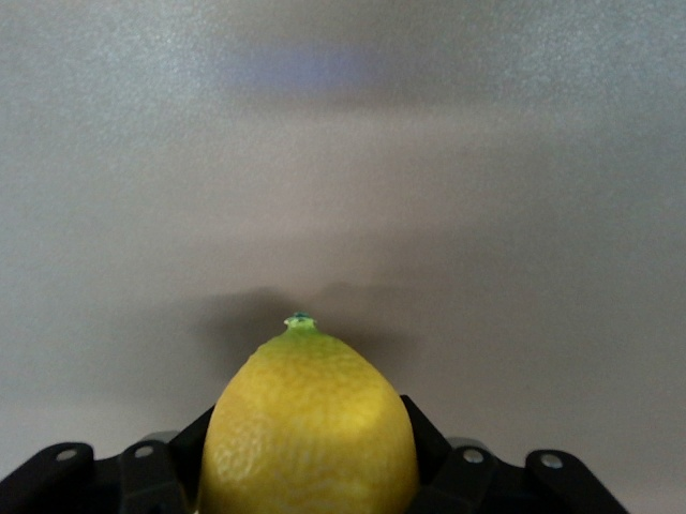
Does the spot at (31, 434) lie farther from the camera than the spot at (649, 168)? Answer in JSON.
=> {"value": true}
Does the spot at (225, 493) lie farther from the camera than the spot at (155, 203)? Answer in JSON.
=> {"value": false}
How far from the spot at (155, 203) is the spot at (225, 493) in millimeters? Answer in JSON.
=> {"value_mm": 90}
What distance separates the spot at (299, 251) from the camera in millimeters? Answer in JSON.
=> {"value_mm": 142}
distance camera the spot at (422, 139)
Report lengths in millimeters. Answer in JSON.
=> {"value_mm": 127}
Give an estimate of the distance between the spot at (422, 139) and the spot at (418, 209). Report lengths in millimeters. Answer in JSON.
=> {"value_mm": 22}
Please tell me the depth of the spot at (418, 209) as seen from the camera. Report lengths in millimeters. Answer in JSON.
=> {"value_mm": 136}
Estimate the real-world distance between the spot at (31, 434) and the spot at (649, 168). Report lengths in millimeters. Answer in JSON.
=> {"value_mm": 258}
